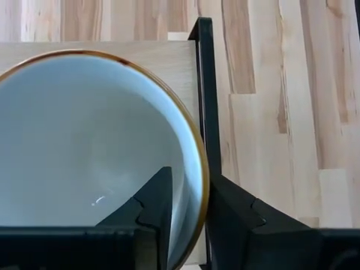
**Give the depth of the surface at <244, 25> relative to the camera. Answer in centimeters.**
39.4 centimeters.

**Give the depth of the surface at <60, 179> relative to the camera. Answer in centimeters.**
11.7 centimeters.

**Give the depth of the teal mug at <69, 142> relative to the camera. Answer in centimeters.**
11.7 centimeters.

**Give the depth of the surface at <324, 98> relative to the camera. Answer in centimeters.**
39.3 centimeters.

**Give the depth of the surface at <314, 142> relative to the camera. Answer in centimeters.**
38.3 centimeters.

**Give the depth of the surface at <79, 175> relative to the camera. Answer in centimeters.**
12.0 centimeters.

